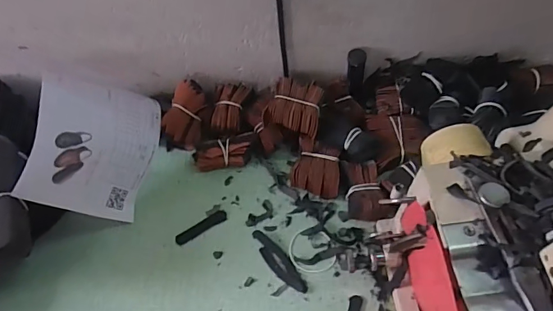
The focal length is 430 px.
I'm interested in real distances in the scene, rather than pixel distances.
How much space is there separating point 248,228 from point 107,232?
0.170 metres

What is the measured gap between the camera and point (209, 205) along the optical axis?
0.533m

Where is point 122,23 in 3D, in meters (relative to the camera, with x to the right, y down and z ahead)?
(-0.174, -0.149, 0.484)

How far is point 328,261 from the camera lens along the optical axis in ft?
1.619

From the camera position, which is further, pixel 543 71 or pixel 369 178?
pixel 543 71

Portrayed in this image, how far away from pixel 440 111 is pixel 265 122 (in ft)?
0.739

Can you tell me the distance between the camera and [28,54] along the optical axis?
1.659 ft

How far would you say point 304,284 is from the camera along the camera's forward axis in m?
0.481

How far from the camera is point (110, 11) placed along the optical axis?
0.469 meters

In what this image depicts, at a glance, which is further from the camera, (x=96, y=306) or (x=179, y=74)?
(x=179, y=74)

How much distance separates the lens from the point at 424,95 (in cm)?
56.1

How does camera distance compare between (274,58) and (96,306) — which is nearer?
(96,306)

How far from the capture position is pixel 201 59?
0.547 meters

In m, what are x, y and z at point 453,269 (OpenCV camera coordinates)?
(0.145, 0.093, 0.349)

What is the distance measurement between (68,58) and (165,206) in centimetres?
21.2

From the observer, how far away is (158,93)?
1.925ft

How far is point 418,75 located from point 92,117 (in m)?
0.411

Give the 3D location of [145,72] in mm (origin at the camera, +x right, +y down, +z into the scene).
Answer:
(-169, -107, 552)

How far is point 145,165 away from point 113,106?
81 millimetres

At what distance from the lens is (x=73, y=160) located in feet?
1.491

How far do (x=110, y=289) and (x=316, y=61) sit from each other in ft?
1.225
